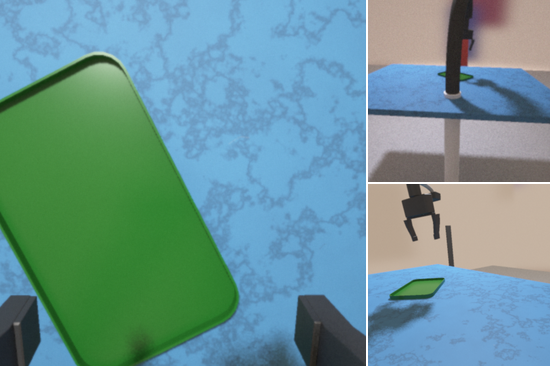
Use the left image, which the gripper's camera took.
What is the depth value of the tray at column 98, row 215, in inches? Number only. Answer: 12.7
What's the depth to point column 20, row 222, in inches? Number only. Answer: 12.6
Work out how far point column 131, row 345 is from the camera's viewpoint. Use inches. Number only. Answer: 13.2
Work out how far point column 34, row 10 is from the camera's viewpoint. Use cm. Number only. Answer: 30.7
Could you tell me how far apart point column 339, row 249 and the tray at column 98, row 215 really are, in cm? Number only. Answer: 21.1
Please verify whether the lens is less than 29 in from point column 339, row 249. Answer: Yes.
